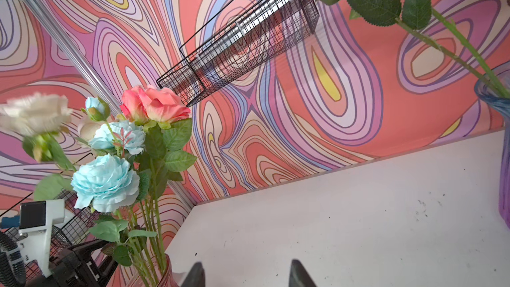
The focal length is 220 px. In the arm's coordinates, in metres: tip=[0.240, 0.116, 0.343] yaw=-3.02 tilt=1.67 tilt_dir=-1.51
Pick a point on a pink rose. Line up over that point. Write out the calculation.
Pink rose: pixel (149, 104)
Where the gripper would land: below the picture
Error right in the picture ≈ -0.111 m
Error up in the picture ≈ 0.273 m
Picture right, in the arm's axes = (cos(yaw), sin(yaw)) = (cos(-3.02), sin(-3.02)) = (-0.993, -0.121)
Picture up, in the arm's axes = (-sin(yaw), cos(yaw)) = (0.121, -0.993)
Move = error right × picture right + error up × picture up = -0.111 × (-0.993, -0.121) + 0.273 × (0.121, -0.993) = (0.143, -0.258) m
Goal = tip + move = (0.240, 0.116) + (0.143, -0.258) = (0.383, -0.142) m
Length of the move = √(0.143² + (-0.258)²) = 0.295 m
Lined up already (within 0.02 m)? 0.295 ≥ 0.02, so no
